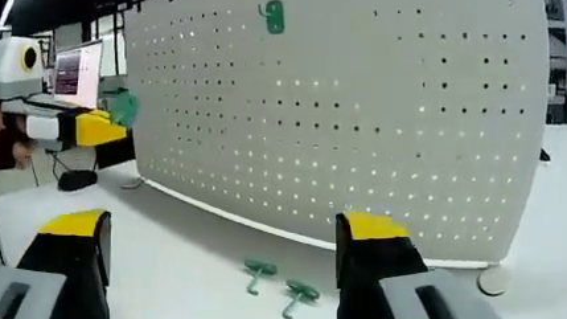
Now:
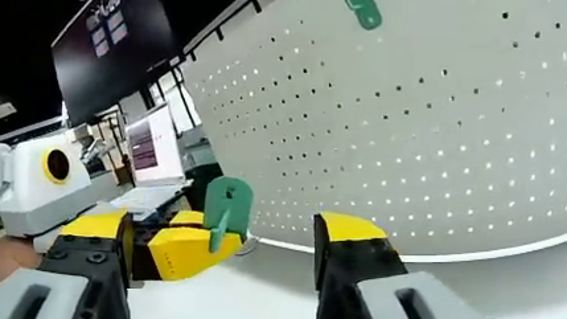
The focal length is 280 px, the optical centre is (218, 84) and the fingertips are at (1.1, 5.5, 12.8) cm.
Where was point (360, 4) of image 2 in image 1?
[271, 13]
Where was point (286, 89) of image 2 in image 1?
[206, 66]
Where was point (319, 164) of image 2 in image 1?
[218, 141]
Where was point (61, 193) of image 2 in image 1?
[25, 77]
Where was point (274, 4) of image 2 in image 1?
out of view
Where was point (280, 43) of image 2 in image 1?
[219, 19]
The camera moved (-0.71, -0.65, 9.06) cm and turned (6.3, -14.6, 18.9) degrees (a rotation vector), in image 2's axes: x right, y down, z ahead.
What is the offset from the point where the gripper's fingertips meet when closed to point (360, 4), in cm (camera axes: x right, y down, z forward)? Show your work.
In image 1: (271, 13)
Lens distortion: too large to triangulate
Depth by eye ≈ 24.3 cm
Right of the camera ≈ 14.0 cm
Down from the camera ≈ -7.8 cm
From the fingertips = (right, down, depth) - fingertips = (14.0, -7.8, 24.3) - (1.1, 5.5, 12.8) = (12.9, -13.3, 11.5) cm
Would closing now pinch that exact spot? no
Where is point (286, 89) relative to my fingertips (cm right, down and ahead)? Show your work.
In image 1: (206, 66)
Lens distortion: small
Corrected for the turn = (206, 66) rotated by (-6.3, 14.6, -18.9) degrees = (277, 89)
Disparity in x = 277 - 286 = -9 px, too small to triangulate
Depth by eye ≈ 35.1 cm
Right of the camera ≈ 8.7 cm
Down from the camera ≈ 0.6 cm
From the fingertips = (right, down, depth) - fingertips = (8.7, 0.6, 35.1) - (1.1, 5.5, 12.8) = (7.6, -4.9, 22.3) cm
Would closing now pinch that exact spot? no
